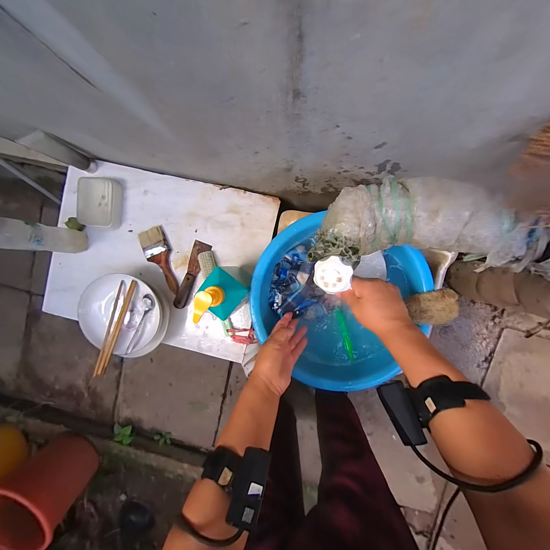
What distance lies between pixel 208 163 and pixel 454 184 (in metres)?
0.409

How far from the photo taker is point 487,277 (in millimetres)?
765

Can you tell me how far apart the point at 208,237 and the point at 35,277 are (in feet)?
3.390

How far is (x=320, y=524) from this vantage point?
1.395ft

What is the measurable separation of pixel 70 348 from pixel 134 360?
1.027 feet

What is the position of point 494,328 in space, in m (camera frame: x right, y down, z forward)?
(0.890, 0.215, 0.969)

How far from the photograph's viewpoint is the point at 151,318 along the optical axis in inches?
23.57

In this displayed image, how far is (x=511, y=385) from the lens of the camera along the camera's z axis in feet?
3.240

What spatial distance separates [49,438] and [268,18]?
5.345 ft

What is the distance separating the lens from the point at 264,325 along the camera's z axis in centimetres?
48.1

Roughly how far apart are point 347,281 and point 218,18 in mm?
235

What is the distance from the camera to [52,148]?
1.834ft

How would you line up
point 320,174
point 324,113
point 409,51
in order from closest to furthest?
point 409,51
point 324,113
point 320,174

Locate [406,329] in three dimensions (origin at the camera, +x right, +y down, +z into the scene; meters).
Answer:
(0.188, 0.079, 0.343)

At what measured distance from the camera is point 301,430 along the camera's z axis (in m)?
1.040

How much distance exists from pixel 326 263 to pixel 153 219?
55.7 cm

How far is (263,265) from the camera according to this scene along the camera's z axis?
0.472 m

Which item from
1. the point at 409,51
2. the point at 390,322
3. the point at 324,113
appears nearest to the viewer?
the point at 409,51

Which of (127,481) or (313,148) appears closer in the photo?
(313,148)

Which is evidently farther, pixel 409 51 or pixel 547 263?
pixel 547 263

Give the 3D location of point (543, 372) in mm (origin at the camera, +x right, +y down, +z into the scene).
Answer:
(1094, 400, 976)

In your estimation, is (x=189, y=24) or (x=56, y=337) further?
(x=56, y=337)

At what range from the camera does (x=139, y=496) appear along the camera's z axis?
1108mm
